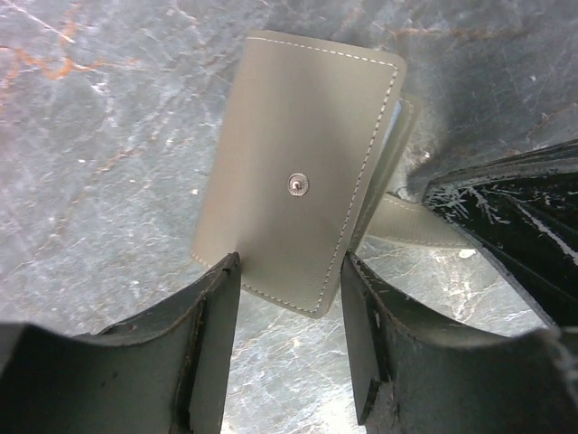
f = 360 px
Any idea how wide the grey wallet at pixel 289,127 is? The grey wallet at pixel 289,127: about 7.6 centimetres.
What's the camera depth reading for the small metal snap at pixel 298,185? It's 13.9 centimetres away.
